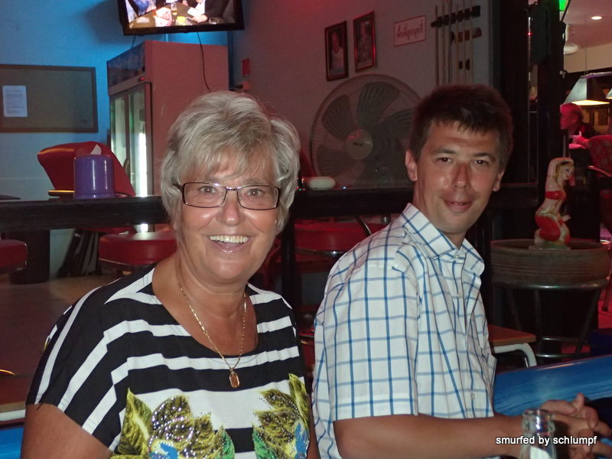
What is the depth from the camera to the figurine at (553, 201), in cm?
268.0
